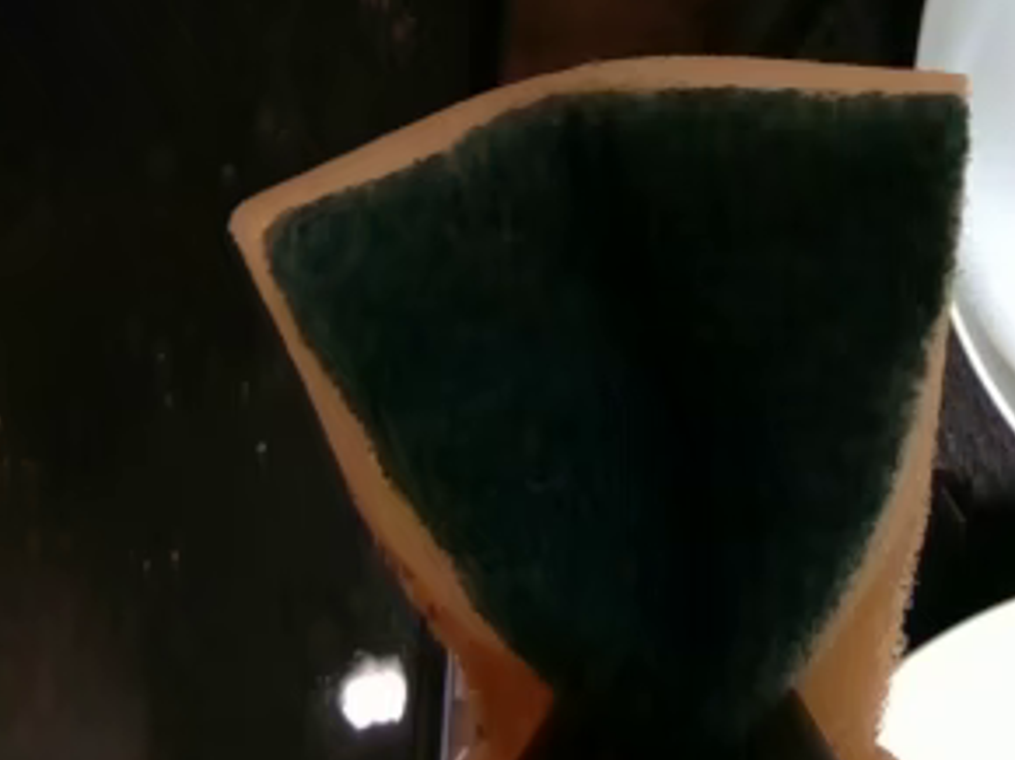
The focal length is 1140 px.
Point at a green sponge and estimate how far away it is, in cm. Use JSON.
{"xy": [621, 299], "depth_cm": 8.5}
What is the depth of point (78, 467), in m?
0.215
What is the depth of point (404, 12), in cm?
21.3
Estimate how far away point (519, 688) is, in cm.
8.1
